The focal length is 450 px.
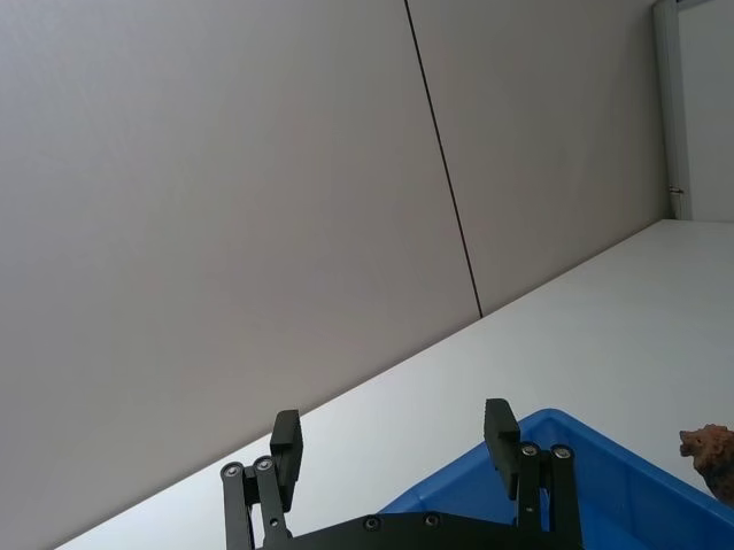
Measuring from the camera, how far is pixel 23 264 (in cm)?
41.7

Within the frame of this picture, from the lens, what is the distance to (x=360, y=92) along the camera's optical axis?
1.752ft

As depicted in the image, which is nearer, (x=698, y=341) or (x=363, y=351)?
(x=698, y=341)

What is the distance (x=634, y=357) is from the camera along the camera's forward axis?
48.2cm

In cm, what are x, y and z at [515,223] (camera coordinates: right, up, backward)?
(21.8, 7.6, -66.3)

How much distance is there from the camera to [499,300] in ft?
2.22

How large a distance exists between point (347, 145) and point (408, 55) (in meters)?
0.14

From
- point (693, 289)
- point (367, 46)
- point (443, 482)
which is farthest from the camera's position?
point (693, 289)

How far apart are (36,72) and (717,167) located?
2.861 ft

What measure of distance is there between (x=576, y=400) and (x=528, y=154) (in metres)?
0.36

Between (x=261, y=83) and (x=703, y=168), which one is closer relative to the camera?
(x=261, y=83)

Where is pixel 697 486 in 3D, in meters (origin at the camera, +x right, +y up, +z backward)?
(0.243, -0.155, -0.331)

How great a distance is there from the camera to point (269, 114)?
0.49 metres

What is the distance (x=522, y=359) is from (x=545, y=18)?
0.47m

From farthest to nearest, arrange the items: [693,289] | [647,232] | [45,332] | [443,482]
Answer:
[647,232] > [693,289] > [45,332] > [443,482]

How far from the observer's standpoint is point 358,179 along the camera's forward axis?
0.55 m

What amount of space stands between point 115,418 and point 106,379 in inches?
1.71

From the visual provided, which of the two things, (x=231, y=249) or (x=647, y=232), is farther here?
(x=647, y=232)

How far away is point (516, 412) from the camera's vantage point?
0.46 meters

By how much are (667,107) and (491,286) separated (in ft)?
1.35

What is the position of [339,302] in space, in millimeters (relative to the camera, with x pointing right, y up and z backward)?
(-34, -34, -566)

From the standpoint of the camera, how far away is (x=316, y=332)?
1.828ft

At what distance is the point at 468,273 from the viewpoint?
2.114ft
